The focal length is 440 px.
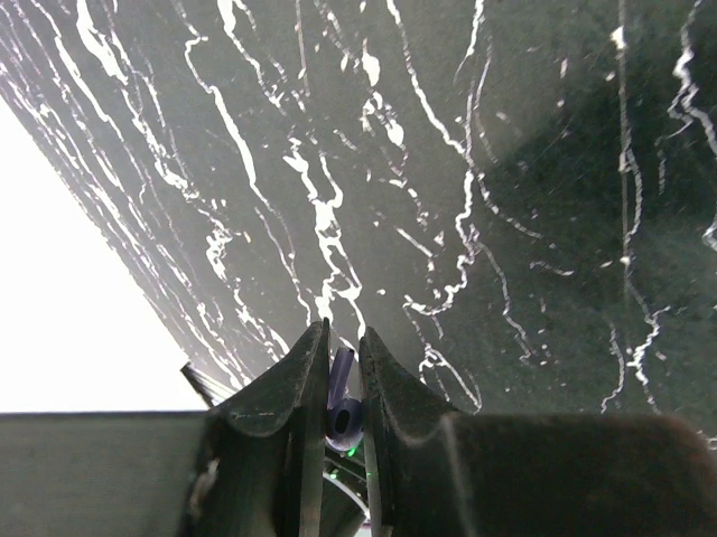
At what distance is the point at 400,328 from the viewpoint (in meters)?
0.217

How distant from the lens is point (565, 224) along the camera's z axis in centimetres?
12.9

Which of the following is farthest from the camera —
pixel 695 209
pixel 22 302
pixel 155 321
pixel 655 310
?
pixel 155 321

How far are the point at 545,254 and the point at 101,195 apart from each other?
0.392 m

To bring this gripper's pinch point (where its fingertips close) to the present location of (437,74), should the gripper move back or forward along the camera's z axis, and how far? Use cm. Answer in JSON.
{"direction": "back", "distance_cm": 2.3}

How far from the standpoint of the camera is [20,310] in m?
0.463

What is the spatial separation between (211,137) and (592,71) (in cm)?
17.7

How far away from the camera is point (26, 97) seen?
370 mm

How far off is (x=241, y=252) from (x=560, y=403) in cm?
19.7

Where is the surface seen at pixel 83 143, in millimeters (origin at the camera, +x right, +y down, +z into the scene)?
(-213, -102, 347)

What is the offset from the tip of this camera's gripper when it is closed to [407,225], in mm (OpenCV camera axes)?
(24, -37, 22)

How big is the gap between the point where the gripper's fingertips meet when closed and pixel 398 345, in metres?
0.085

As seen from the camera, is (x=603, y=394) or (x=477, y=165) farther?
(x=603, y=394)

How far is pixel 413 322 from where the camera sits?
0.680 feet

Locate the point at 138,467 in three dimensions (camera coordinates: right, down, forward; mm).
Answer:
(-15, 14, 31)

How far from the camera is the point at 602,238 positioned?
0.124 meters

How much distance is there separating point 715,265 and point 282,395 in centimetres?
11.1

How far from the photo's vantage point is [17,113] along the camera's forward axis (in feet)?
1.362

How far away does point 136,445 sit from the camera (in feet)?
0.105

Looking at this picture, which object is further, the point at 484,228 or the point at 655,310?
the point at 484,228

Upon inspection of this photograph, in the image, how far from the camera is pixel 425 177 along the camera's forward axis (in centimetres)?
15.1

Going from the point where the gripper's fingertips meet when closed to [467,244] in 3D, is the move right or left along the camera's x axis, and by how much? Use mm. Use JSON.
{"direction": "right", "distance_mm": 44}

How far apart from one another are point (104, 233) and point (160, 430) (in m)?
0.508

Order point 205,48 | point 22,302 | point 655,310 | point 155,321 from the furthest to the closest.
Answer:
point 155,321 → point 22,302 → point 205,48 → point 655,310

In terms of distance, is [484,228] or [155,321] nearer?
[484,228]

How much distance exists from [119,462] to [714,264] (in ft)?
0.442

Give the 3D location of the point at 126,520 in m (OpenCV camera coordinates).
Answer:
(-0.015, 0.017, 0.029)
